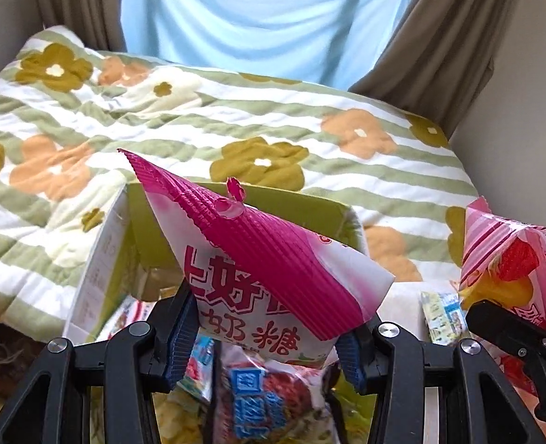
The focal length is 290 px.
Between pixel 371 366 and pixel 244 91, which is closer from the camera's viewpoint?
pixel 371 366

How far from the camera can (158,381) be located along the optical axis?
0.064m

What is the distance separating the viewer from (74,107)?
77.2 cm

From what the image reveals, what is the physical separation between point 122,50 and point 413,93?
1560mm

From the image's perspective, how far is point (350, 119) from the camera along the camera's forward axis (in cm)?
109.3

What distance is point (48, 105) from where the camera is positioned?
2.281ft

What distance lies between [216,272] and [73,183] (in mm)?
791

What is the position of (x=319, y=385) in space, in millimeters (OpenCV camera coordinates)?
(38, 133, 206)

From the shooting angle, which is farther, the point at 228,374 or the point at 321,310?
the point at 228,374

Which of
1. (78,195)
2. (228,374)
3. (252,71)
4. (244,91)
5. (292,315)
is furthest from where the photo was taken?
(252,71)

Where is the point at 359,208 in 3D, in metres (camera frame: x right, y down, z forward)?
(0.250, -0.037, 0.809)

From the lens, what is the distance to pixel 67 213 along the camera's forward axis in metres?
0.612

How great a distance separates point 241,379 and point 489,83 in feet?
5.456

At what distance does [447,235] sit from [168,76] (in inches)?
46.30

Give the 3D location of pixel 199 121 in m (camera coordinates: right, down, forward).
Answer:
(-0.247, -0.337, 0.909)

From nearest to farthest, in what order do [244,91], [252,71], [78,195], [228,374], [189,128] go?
[228,374]
[78,195]
[189,128]
[244,91]
[252,71]

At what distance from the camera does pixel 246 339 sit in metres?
0.099

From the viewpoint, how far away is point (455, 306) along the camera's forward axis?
37.2 centimetres

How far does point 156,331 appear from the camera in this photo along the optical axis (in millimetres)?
77

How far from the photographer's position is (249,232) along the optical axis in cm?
8.1

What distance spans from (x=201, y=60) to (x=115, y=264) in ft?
4.442

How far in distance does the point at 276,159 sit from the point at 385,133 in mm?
540

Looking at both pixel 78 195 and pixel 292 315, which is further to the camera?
pixel 78 195
